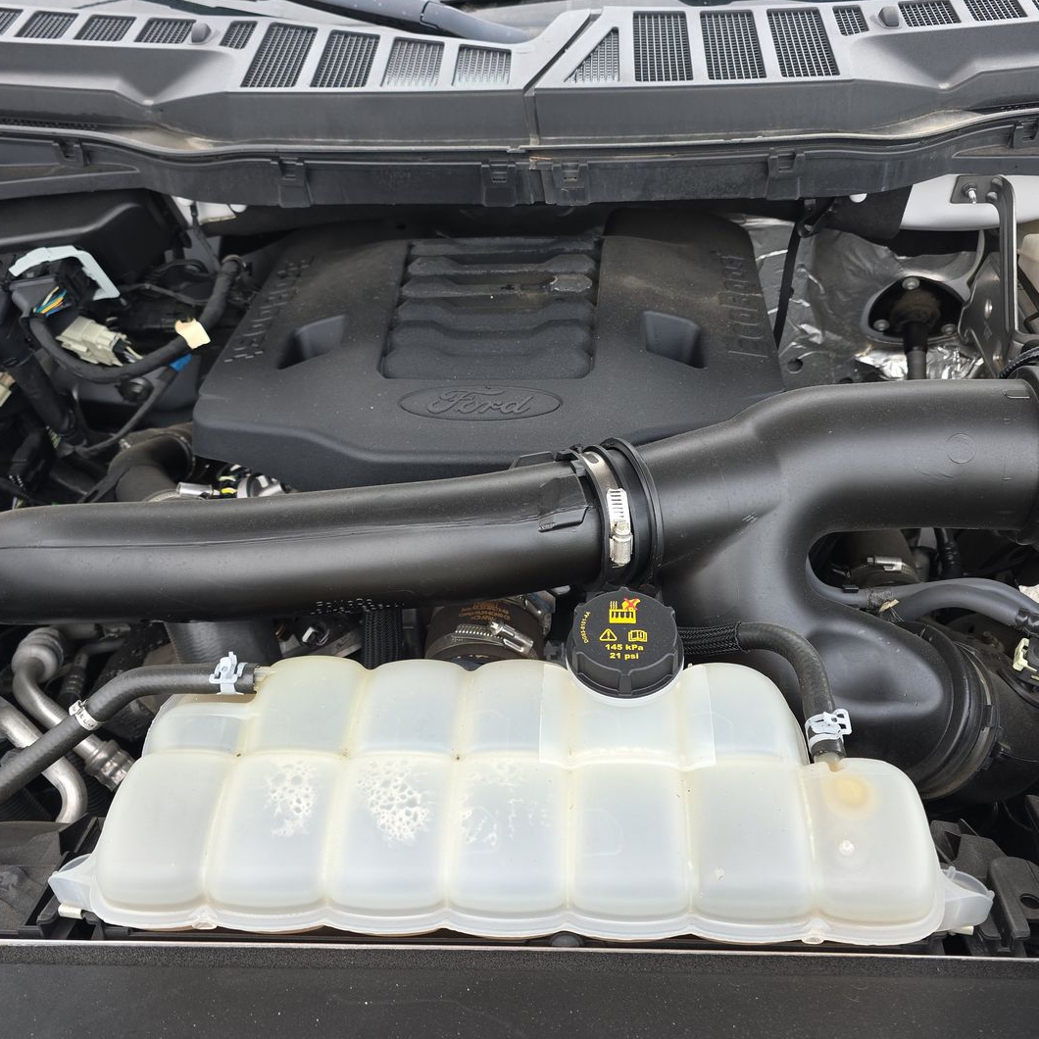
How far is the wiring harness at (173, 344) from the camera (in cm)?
88.0
